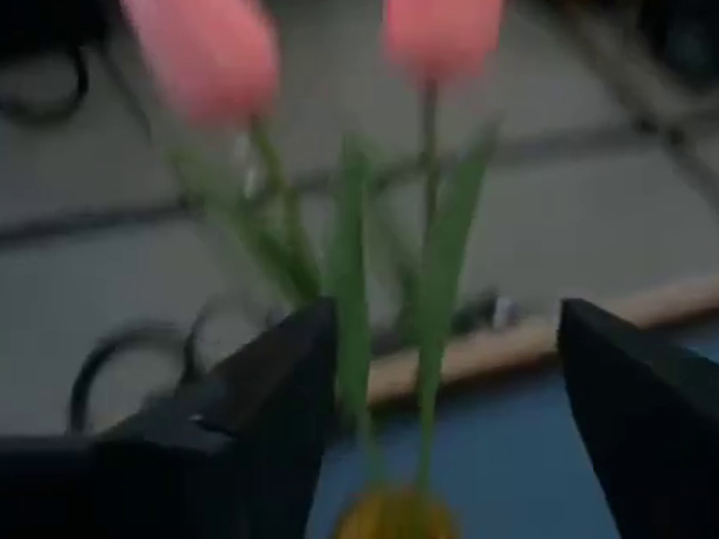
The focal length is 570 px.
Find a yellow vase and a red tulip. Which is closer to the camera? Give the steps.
Yellow vase: at (391, 513), depth: about 23.9 cm
Red tulip: at (201, 25), depth: about 12.8 cm
Compare the depths: 12.8 < 23.9
Closer to the camera: red tulip
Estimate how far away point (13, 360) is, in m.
1.260
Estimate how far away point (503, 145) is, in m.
1.938
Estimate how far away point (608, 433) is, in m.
0.086
